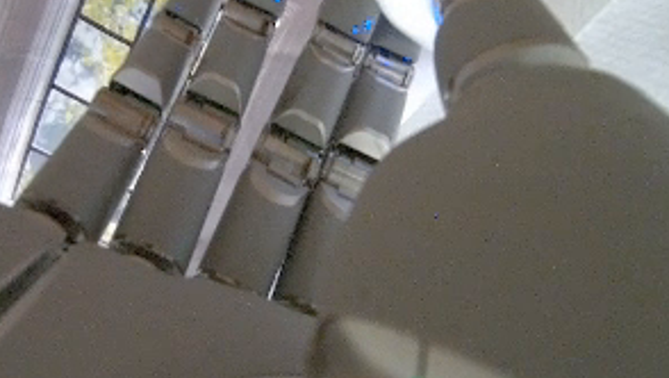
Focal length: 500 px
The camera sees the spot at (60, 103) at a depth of 444 mm.
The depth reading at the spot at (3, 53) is 419 mm.
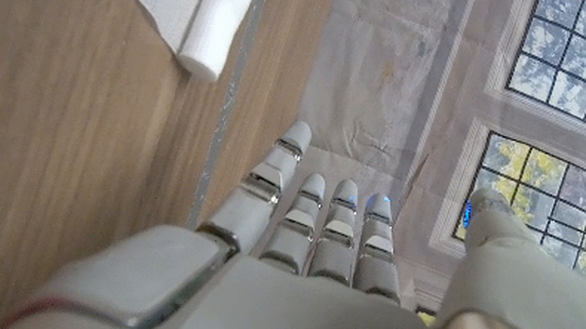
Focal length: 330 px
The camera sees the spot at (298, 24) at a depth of 404 mm.
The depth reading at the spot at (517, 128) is 469 mm.
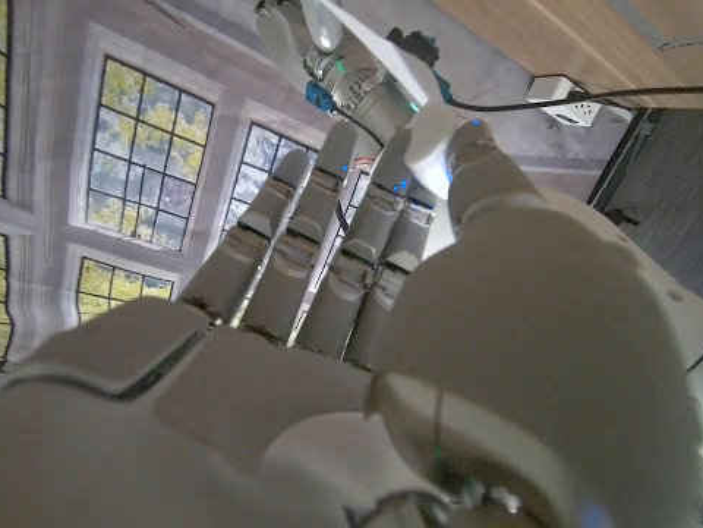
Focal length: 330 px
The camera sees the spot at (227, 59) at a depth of 540 mm.
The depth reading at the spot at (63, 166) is 523 mm.
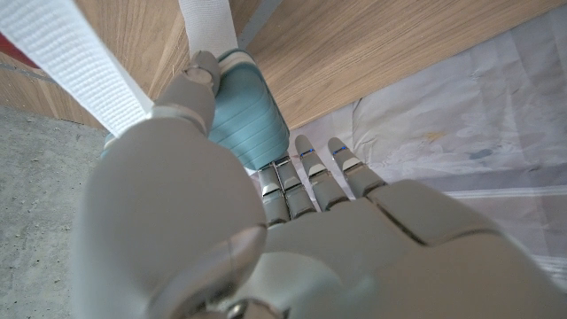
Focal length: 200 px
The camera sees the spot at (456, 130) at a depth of 287 mm.
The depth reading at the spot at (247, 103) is 121 mm.
